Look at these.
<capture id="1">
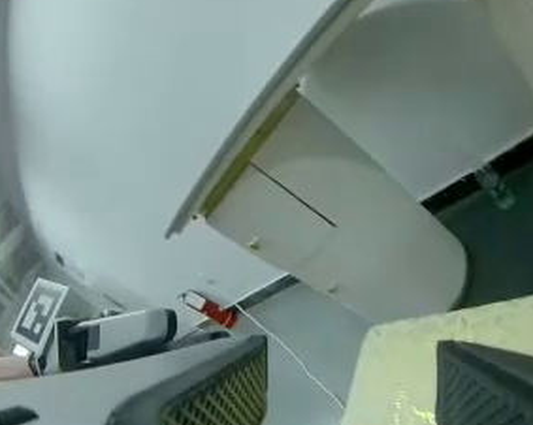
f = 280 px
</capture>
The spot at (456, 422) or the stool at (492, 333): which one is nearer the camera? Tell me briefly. The spot at (456, 422), it seems.
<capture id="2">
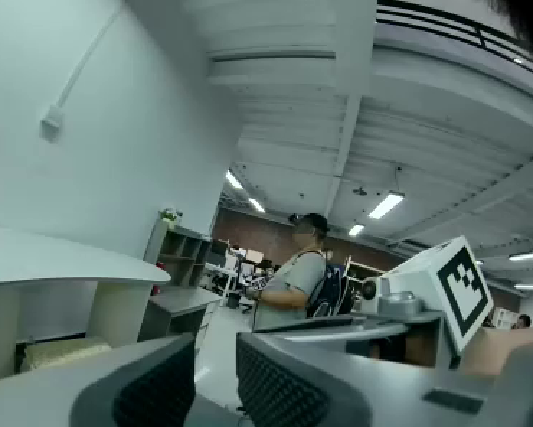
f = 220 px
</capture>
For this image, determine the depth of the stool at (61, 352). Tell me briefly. It's 47.3 cm away.
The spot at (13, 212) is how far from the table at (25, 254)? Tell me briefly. Around 34.9 cm, point to point.
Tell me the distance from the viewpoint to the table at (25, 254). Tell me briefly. Approximately 45.0 cm.
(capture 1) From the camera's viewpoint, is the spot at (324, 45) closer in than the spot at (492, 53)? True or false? True.
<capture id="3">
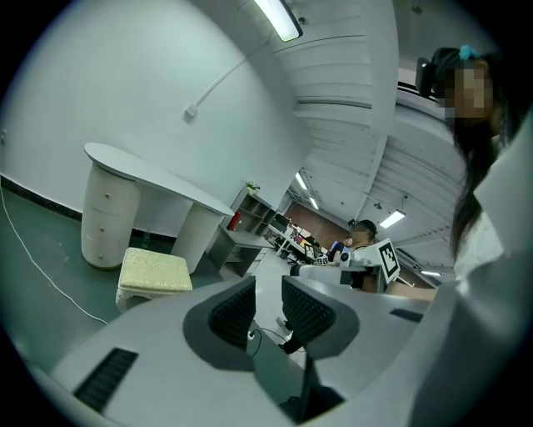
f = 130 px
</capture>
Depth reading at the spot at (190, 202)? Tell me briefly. Close to 124.4 cm.
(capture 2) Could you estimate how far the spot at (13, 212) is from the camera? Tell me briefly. About 56.1 cm from the camera.
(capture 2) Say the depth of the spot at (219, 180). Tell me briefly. Approximately 248.7 cm.
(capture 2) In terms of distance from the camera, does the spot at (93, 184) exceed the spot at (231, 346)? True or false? False.
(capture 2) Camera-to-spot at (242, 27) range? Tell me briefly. Estimated at 142.5 cm.
